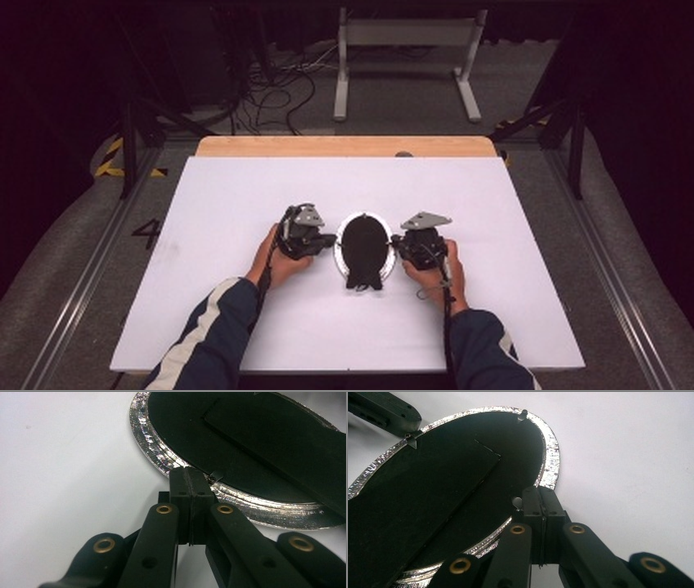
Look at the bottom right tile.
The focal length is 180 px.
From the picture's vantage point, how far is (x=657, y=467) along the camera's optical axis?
14.2cm

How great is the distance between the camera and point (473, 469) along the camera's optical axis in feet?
0.349

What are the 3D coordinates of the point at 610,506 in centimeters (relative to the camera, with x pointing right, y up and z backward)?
(6.3, -1.1, -12.3)

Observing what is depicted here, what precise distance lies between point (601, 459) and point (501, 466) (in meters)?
0.087

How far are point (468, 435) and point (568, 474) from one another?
81mm

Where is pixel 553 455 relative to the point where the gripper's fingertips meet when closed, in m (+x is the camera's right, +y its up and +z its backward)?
(0.013, 0.031, -0.004)

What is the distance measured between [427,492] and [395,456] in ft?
0.154

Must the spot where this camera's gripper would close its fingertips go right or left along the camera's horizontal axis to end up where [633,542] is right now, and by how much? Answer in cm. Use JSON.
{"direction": "right", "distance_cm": 6.2}

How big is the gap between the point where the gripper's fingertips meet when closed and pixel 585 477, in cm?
5.0

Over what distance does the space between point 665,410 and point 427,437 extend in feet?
0.753

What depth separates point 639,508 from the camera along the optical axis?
0.402ft

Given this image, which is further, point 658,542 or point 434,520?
point 658,542

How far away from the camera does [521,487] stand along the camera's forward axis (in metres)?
0.100

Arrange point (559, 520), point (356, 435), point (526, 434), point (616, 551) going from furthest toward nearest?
point (356, 435) > point (526, 434) > point (616, 551) > point (559, 520)

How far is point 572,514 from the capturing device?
0.392ft

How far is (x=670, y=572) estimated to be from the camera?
0.050 meters

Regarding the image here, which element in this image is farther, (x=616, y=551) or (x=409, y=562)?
(x=616, y=551)

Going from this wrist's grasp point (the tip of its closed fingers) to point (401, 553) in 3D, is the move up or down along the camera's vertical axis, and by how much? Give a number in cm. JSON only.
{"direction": "down", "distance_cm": 2.1}

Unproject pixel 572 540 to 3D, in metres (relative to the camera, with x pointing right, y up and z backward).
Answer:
(0.019, -0.018, -0.063)

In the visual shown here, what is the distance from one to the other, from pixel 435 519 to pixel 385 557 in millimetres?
26

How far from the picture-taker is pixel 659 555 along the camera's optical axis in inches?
4.21

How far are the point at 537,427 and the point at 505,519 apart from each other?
0.081 meters

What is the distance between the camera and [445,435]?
132 mm

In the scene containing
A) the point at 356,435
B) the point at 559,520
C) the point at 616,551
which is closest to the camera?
the point at 559,520

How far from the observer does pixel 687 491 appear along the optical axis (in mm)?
131

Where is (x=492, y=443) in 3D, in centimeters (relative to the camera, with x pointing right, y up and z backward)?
(-1.9, 3.3, -12.4)

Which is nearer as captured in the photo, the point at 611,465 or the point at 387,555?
the point at 387,555
